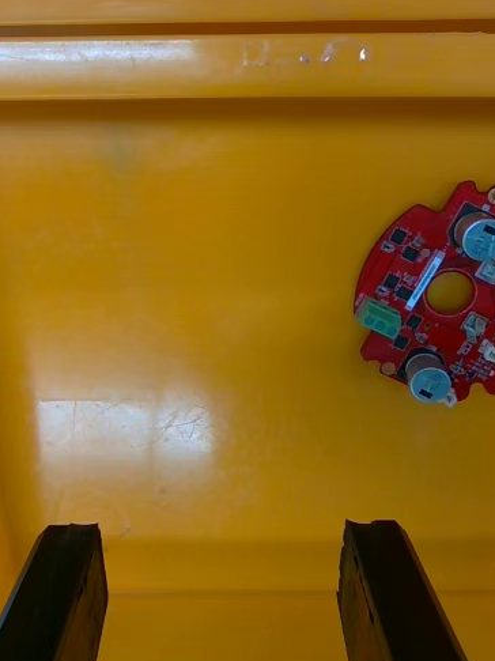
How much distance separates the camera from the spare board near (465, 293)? About 22.6cm
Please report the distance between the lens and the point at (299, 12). About 12.5cm
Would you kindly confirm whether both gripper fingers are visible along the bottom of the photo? Yes, both are visible.
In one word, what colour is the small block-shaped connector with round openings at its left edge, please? Green
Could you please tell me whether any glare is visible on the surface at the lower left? Yes, a bright reflection.
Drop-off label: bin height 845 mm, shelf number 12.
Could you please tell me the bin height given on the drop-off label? The bin height on the label is 845 mm.
